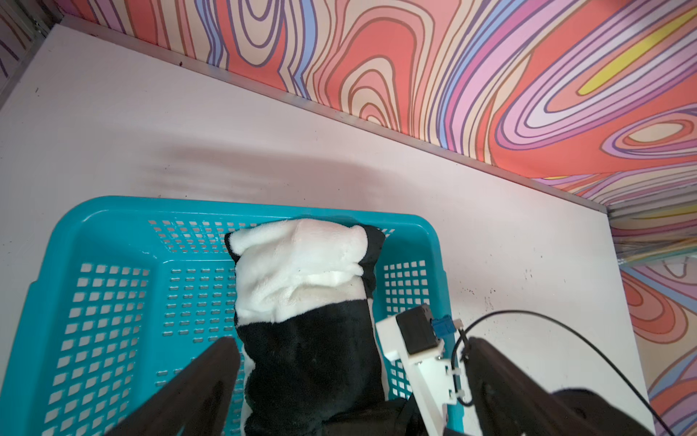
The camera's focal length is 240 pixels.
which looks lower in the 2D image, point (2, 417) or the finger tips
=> point (2, 417)
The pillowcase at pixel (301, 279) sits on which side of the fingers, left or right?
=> left
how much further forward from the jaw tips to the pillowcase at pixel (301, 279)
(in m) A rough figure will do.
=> 0.13
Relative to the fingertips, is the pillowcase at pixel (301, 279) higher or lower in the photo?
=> higher
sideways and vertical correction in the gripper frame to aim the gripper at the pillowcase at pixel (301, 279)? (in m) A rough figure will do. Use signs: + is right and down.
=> (-0.05, 0.08)
